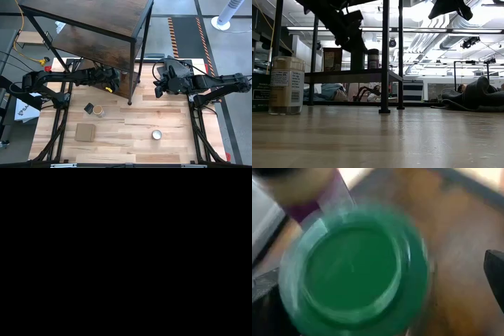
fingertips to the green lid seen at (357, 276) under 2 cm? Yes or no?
No.
